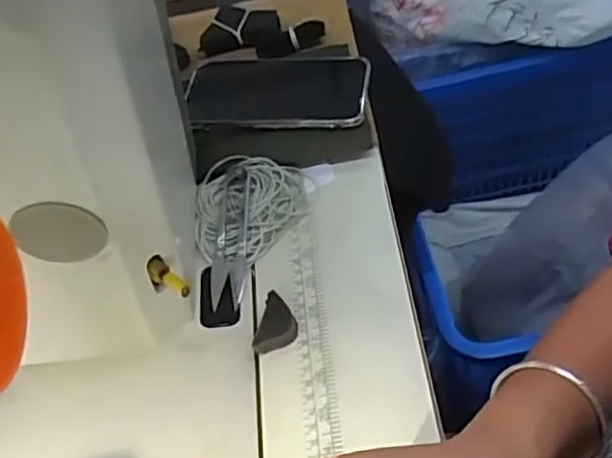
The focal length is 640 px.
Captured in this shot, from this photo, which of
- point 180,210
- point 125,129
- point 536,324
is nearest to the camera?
point 125,129

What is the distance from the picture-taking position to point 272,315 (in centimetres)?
44.3

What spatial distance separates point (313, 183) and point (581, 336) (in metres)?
0.245

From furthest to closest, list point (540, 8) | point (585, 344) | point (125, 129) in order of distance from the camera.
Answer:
1. point (540, 8)
2. point (585, 344)
3. point (125, 129)

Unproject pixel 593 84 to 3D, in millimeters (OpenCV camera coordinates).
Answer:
(403, -203, 884)

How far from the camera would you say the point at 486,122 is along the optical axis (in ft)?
2.939

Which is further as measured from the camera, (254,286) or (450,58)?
(450,58)

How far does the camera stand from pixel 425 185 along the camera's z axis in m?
0.957

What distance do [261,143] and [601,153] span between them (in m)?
0.473

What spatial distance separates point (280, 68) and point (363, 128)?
0.362 ft

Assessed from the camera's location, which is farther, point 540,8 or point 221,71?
point 540,8

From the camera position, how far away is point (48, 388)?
0.439 metres

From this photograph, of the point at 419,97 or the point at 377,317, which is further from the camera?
the point at 419,97

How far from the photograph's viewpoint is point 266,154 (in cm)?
53.0

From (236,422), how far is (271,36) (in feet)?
1.202

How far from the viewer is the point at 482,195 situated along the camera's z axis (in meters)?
1.036

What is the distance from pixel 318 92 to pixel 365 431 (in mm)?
334

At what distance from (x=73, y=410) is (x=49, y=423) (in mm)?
16

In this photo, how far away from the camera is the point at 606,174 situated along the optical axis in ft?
2.568

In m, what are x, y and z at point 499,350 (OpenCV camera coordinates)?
(0.186, 0.116, 0.608)

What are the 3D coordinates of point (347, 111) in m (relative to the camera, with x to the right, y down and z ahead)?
(0.041, -0.114, 0.626)

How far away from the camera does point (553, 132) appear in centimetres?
95.1

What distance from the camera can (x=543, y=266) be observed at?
64.8 centimetres
